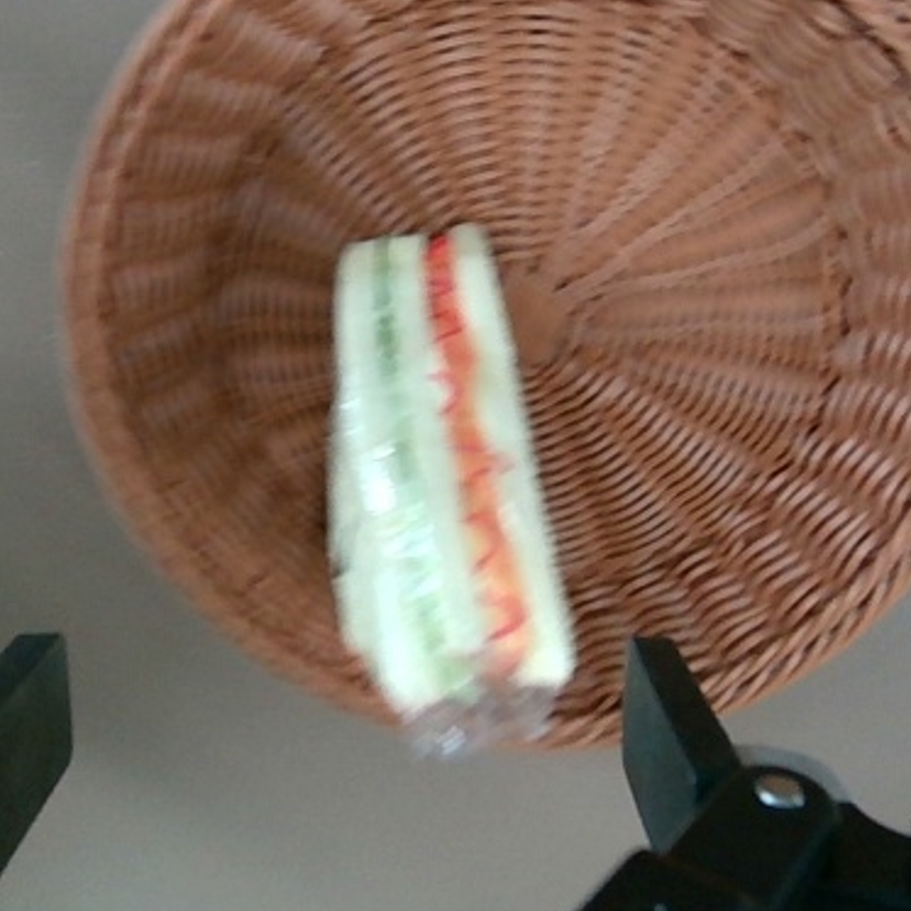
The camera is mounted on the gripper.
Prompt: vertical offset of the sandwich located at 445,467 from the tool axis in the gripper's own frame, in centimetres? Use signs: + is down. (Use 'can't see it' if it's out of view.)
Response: -0.1

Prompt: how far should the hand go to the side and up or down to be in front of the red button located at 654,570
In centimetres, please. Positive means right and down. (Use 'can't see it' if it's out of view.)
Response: can't see it

